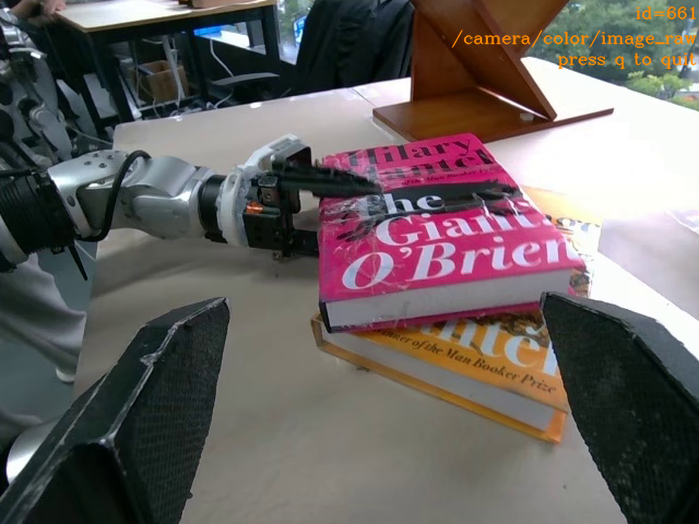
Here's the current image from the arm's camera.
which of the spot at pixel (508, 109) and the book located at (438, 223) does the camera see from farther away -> the spot at pixel (508, 109)
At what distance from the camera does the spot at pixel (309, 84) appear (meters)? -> approximately 0.959 m
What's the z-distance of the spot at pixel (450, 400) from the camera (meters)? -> approximately 0.239 m
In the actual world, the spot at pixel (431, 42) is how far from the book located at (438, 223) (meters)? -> approximately 0.433 m
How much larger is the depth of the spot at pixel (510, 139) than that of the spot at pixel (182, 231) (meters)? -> approximately 0.184 m
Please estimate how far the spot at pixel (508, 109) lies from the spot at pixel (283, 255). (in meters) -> approximately 0.434 m
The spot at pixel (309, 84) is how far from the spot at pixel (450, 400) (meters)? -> approximately 0.876 m
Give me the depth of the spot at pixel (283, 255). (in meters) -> approximately 0.340 m
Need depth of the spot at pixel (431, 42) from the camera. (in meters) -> approximately 0.600 m
